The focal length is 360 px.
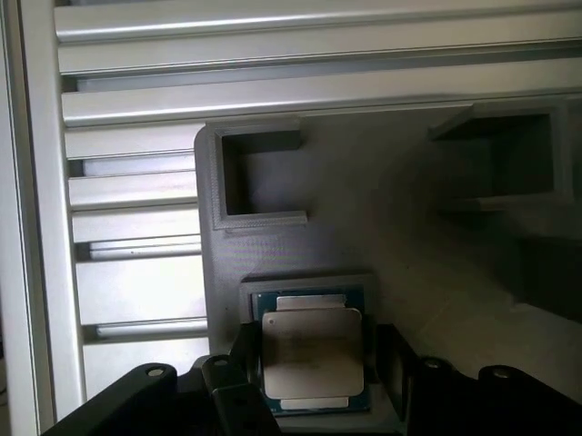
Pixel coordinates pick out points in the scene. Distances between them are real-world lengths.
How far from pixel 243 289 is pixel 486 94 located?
0.474ft

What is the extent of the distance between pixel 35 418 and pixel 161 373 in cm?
12.6

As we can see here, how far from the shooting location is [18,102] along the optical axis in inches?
6.62

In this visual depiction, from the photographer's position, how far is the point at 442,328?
16.4 cm

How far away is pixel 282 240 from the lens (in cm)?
16.2

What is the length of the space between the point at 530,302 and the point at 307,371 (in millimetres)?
104

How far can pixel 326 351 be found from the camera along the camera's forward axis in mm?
148

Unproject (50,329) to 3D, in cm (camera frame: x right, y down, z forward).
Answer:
(-11.6, 5.2, 17.1)

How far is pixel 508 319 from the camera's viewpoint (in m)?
0.16

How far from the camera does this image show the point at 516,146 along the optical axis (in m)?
0.14

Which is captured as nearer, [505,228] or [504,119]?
[504,119]

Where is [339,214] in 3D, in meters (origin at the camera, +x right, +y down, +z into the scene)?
(0.022, -0.003, 0.162)

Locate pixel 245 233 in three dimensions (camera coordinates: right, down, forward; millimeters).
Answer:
(-20, 5, 163)

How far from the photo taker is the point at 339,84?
0.546ft

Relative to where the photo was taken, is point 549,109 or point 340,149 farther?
point 340,149

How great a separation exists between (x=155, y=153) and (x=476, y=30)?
162 millimetres

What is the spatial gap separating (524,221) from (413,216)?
5.1 cm

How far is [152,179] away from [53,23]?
0.09 metres

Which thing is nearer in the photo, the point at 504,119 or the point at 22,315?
the point at 504,119

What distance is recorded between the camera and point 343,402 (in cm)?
15.1

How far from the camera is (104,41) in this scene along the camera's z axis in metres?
0.17
